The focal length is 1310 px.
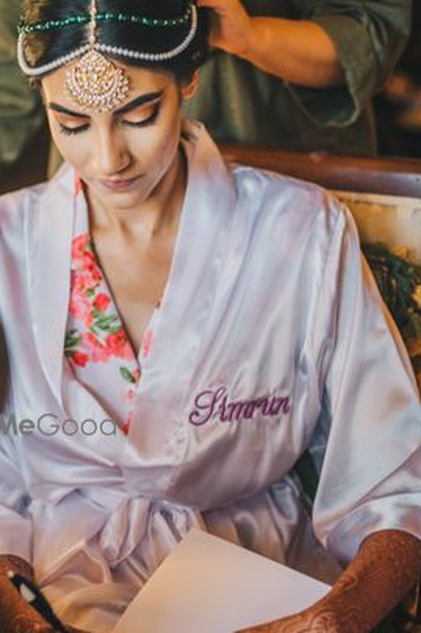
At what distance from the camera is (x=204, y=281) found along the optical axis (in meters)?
1.71

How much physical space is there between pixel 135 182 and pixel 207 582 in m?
0.50

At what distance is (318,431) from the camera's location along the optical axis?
1780 mm

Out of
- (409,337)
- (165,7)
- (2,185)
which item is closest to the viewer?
(165,7)

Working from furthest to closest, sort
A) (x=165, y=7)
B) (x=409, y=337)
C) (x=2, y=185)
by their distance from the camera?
1. (x=2, y=185)
2. (x=409, y=337)
3. (x=165, y=7)

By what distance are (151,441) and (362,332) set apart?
0.99 feet

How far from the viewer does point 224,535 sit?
172cm

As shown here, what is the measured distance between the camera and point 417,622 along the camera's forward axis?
1781 mm

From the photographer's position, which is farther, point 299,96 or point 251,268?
point 299,96

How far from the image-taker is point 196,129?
5.87 feet

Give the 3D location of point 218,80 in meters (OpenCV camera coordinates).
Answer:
(0.01, -0.38, 2.10)

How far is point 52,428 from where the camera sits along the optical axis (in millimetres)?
1708

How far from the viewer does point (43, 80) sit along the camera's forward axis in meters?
1.59

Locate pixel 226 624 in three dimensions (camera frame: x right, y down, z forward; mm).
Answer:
(18, 357, 1542)

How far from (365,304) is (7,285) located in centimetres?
47

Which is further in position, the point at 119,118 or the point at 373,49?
the point at 373,49

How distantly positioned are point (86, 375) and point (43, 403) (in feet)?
0.22

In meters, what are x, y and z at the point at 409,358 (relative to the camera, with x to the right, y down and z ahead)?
(0.27, 0.06, 1.77)

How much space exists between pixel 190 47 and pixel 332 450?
0.54 metres

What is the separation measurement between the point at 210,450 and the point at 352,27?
741mm

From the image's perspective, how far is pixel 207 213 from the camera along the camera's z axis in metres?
1.73

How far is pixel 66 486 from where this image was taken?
1.73 m

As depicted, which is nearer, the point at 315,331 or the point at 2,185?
the point at 315,331
